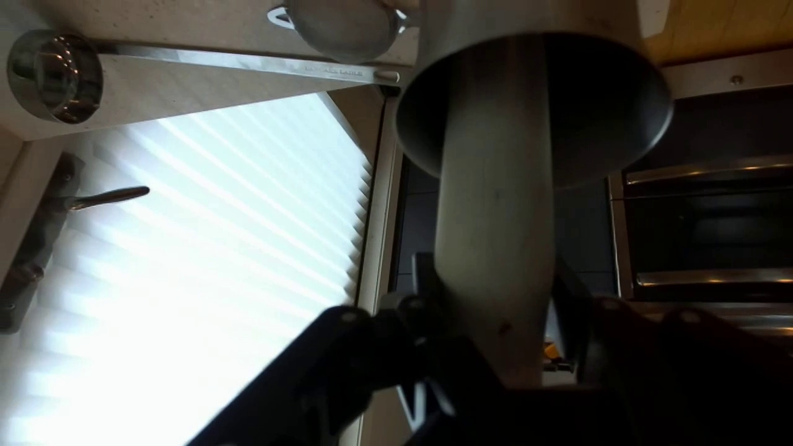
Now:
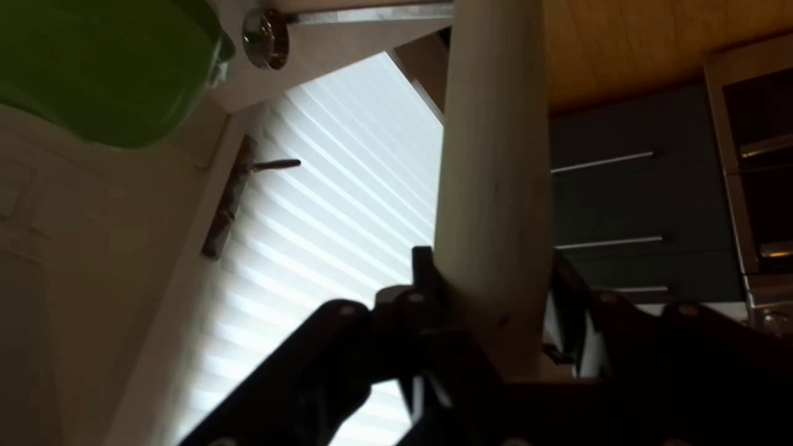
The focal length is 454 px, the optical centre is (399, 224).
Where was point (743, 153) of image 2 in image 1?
[628, 181]
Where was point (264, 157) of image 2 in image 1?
[95, 188]
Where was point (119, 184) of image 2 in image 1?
out of view
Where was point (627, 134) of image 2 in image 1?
hidden
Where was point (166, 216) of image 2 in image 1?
out of view
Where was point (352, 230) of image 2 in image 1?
[223, 261]
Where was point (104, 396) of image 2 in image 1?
out of view
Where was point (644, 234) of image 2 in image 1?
hidden
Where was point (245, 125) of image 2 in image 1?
[57, 153]
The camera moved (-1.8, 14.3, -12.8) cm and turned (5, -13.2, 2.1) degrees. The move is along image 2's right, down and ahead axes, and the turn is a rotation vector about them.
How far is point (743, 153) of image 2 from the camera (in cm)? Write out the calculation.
In image 1: (628, 181)
Lens distortion: small
Corrected for the turn = (628, 181) rotated by (-5, 13.2, -2.1) degrees = (776, 205)
Parallax in y = 205 - 153 = 52 px
Pixels from centre = 205 - 224 = -19 px
Depth = (focal length * move down - pixels from centre * move ahead) / parallax = (454 * 14.3 - (-19) * (-12.8)) / 52 = (6492.2 - 243.2) / 52 = 6249 / 52 = 120.2 cm
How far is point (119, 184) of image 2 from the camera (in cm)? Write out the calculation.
In image 1: out of view, so can't triangulate
Estimated depth: about 58.4 cm
